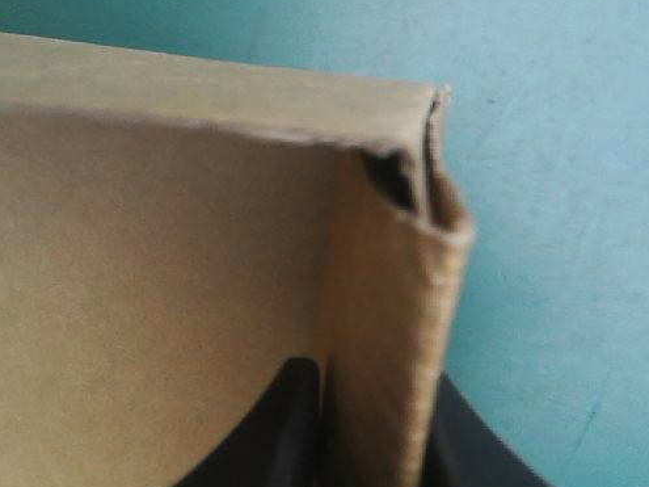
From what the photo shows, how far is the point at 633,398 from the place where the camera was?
20.3 cm

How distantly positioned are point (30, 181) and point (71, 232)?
0.65 inches

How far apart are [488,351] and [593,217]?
5.4cm

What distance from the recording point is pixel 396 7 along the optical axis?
204 millimetres

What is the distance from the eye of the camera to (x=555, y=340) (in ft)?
0.67

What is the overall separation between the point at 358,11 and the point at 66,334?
132 millimetres

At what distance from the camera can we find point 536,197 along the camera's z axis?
20.2cm

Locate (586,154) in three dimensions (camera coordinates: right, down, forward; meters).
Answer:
(0.082, -0.028, 0.199)

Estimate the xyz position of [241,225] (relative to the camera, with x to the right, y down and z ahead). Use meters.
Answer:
(-0.022, -0.005, 0.172)

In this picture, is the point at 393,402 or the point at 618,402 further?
the point at 618,402

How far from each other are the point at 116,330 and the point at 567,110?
0.493 ft

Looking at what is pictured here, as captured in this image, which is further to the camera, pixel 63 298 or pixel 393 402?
pixel 63 298

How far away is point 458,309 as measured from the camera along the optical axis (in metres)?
0.21

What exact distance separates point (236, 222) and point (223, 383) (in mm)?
50

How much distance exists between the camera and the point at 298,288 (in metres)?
0.18

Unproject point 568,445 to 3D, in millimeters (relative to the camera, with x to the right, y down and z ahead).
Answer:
(79, 65, 207)

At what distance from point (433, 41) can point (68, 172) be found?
0.12 m

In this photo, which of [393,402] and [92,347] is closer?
[393,402]

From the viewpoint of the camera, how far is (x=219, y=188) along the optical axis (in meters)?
0.17

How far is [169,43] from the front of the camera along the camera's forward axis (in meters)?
0.21

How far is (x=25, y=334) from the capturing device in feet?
0.64
